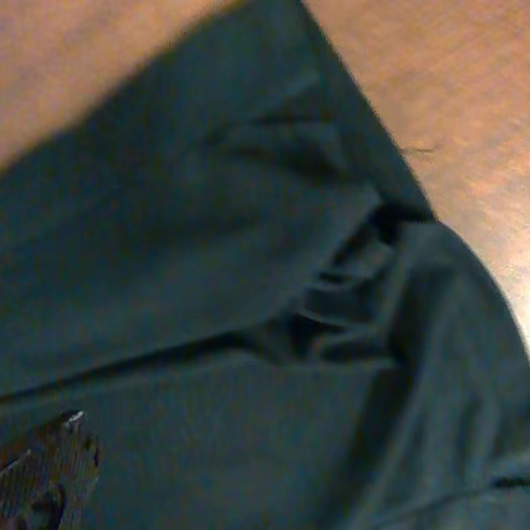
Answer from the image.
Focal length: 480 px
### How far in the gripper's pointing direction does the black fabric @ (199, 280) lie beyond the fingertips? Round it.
16 cm

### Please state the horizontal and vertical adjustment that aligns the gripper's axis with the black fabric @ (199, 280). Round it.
Left by 7 cm, then down by 5 cm

